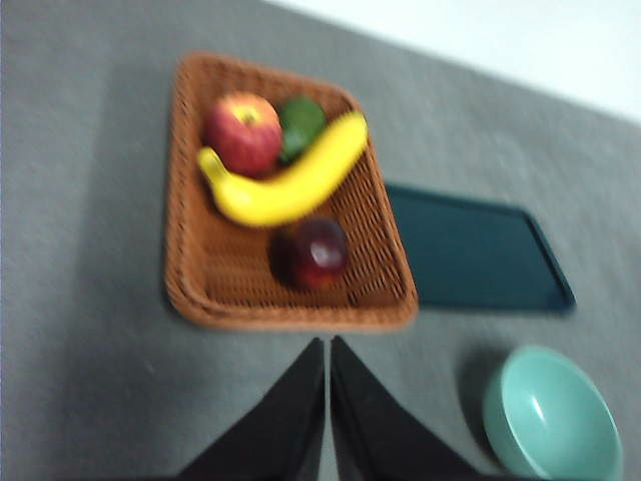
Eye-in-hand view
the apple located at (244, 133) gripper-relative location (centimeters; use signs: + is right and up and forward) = [-7.1, 2.2, 28.4]
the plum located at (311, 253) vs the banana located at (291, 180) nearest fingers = plum
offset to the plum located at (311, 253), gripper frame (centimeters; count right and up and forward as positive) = [-1.4, -6.1, 22.2]
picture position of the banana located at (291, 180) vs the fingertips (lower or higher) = higher
